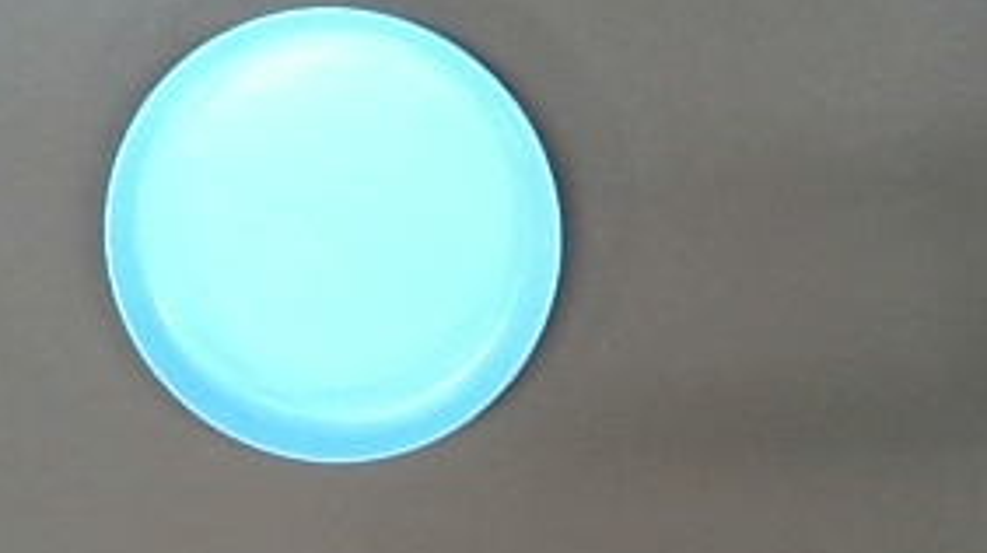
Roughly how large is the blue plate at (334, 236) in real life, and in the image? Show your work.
True span ~ 18.7 cm
Opposite edges: (170, 70), (497, 397)
Apparent span = sqrt((497 - 170)**2 + (397 - 70)**2) = 462 px
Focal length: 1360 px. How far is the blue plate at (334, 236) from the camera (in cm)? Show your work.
Depth = focal length * true span / apparent span = 1360 * 18.7 / 462 = 55.0 cm
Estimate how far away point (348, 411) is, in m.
0.583
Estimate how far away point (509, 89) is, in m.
0.551
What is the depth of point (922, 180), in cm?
55.6
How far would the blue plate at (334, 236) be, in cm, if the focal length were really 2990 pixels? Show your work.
Depth = focal length * true span / apparent span = 2990 * 18.7 / 462 = 121.0 cm
